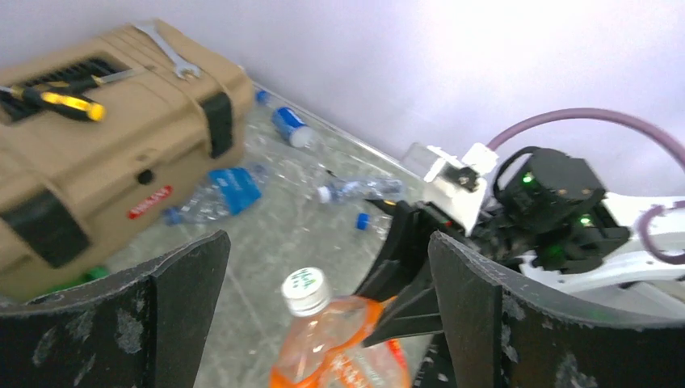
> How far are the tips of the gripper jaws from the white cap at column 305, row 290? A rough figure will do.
about 10 centimetres
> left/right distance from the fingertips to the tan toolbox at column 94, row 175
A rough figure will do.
30 centimetres to the left
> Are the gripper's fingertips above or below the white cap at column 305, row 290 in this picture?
above
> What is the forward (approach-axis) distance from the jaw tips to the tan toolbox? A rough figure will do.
about 20 centimetres
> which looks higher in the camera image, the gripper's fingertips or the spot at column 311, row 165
the spot at column 311, row 165
